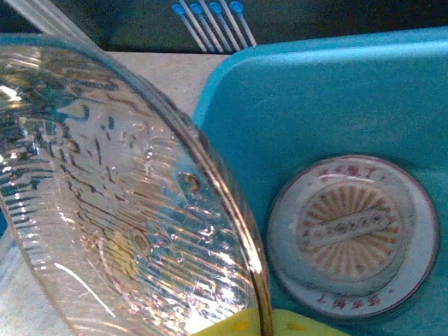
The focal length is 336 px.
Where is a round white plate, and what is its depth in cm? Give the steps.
Position in the image: (353, 238)
Edge pixels: (288, 289), (417, 183)
Apparent size = sqrt((417 - 288)^2 + (289 - 183)^2) = 167 px
Real size ≈ 17.1 cm
Depth = focal length * real size / apparent size = 336 * 17.1 / 167 = 34.4 cm
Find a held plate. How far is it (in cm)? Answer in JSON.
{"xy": [117, 190], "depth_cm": 12.4}
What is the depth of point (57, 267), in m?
0.147
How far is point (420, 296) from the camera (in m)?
0.330
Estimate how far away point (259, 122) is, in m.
0.328
